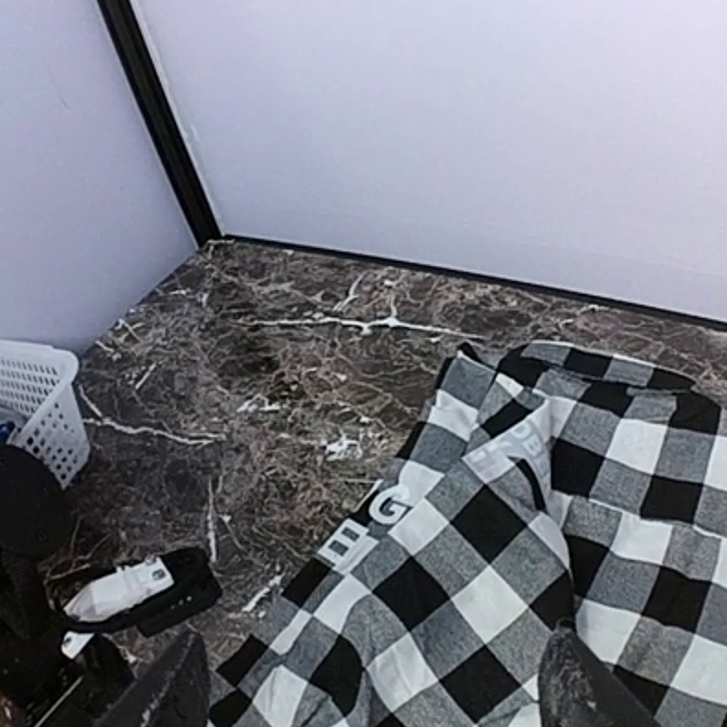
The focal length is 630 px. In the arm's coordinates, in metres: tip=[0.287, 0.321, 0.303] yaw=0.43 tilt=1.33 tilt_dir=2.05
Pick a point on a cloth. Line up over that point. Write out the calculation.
Cloth: at (566, 483)
Spot straight below the gripper: below the picture
Error right in the picture ≈ 0.084 m
Error up in the picture ≈ 0.234 m
Picture right, in the arm's axes = (cos(yaw), sin(yaw)) = (cos(0.43), sin(0.43)) = (0.909, 0.417)
Picture up, in the arm's axes = (-sin(yaw), cos(yaw)) = (-0.417, 0.909)
Move = error right * picture right + error up * picture up = 0.084 * (0.909, 0.417) + 0.234 * (-0.417, 0.909) = (-0.021, 0.248) m
Target = tip + move = (0.287, 0.321) + (-0.021, 0.248) = (0.266, 0.569) m
Length of the move = sqrt((-0.021)^2 + 0.248^2) = 0.249 m
Lined up before the move (within 0.02 m)? 0.249 >= 0.02, so no
